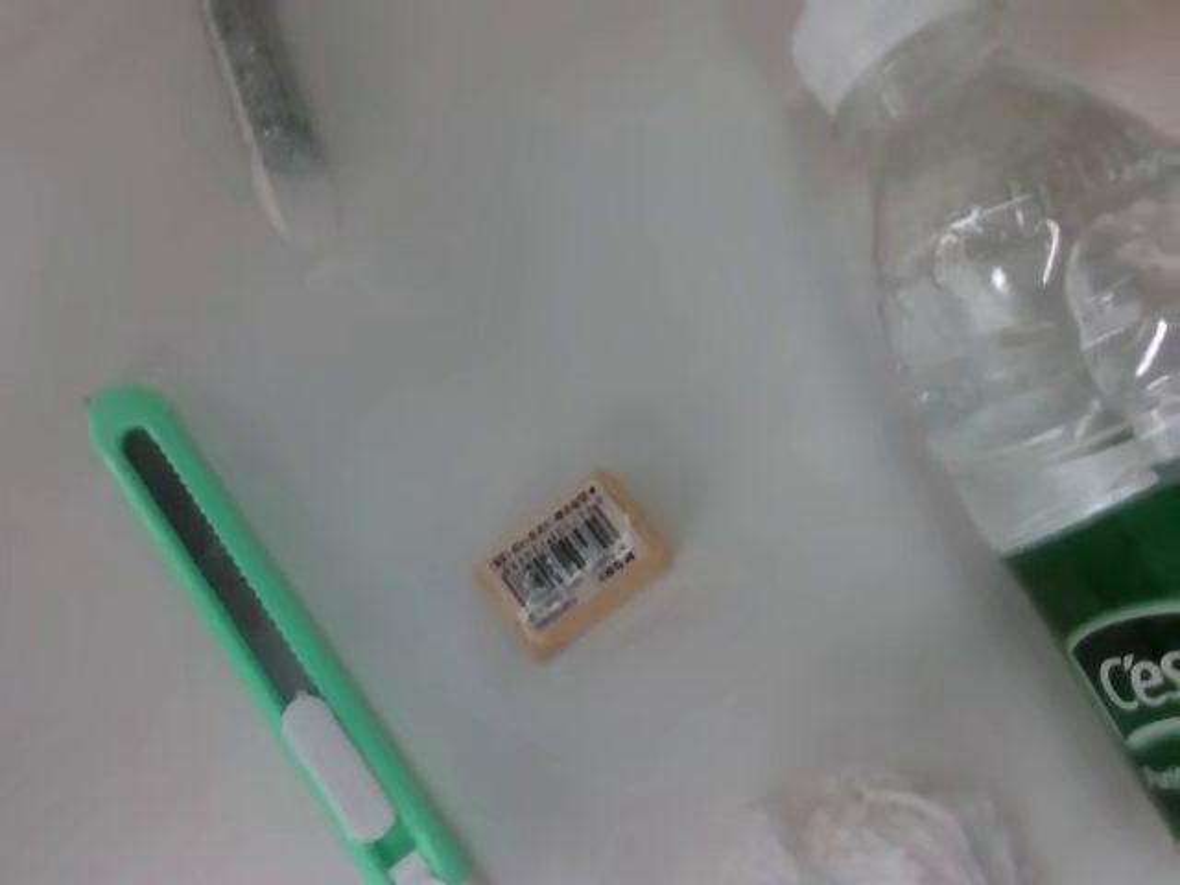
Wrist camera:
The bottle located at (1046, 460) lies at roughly 17 cm from the camera.
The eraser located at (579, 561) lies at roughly 20 cm from the camera.
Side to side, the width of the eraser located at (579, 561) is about 2 cm.
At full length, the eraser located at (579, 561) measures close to 3 cm.
